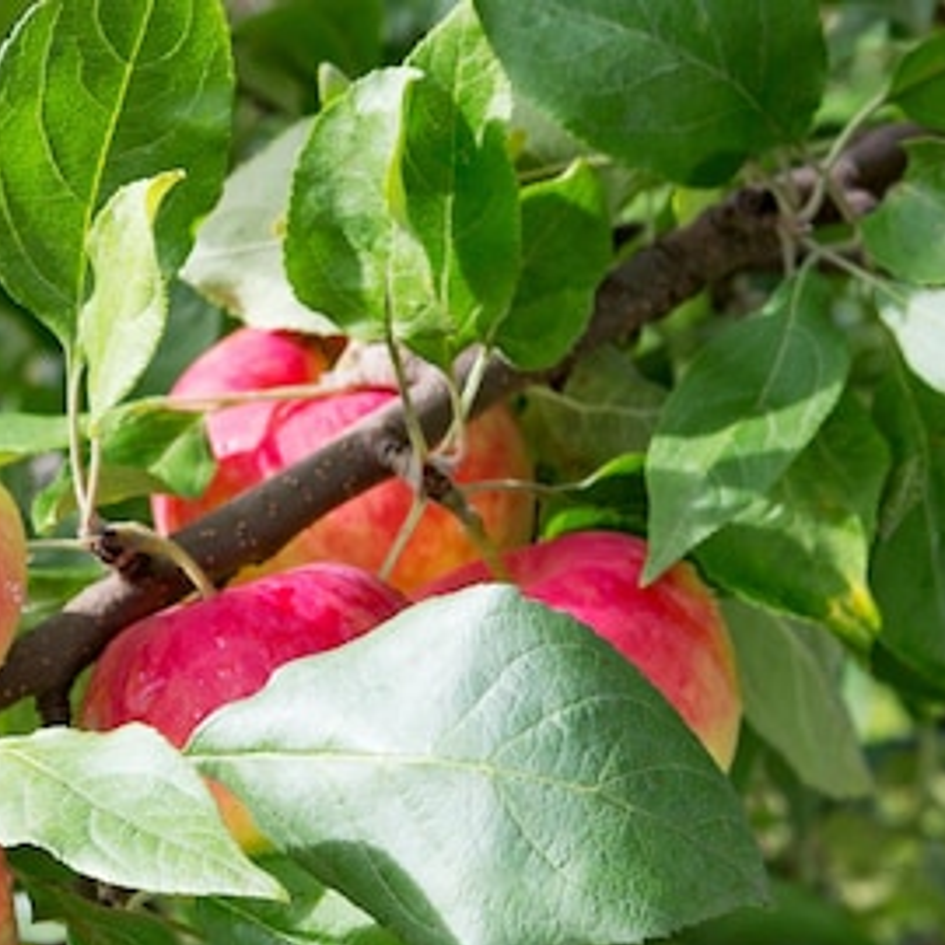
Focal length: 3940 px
> What's the depth of the green leaf @ (488,782) in this frame? [m]
0.602
> Report the depth value at the spot at pixel (568,810). [m]
0.598
> Work out which of the spot at pixel (589,743) and the spot at pixel (936,201) is closer to the camera.
spot at pixel (589,743)
> From this vantage point, how far off is the spot at pixel (404,106)? [m]
0.660
> Using depth, how far is the spot at pixel (936,201) from the green leaf @ (488,782)? [m]
0.202
> Find the real distance, not the image one, between the spot at pixel (568,810) and the spot at pixel (589,743). [m]
0.011
